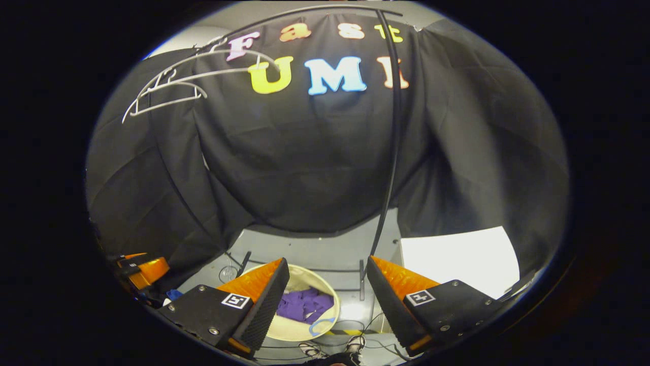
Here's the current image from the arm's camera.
point (412, 173) distance from lens - 106.0 centimetres
point (279, 95) distance to camera - 82.0 centimetres
point (436, 94) depth (from camera) - 58.2 centimetres
more remote of point (442, 162) and point (218, 165) - Point (218, 165)
depth to point (381, 80) - 71.4 centimetres
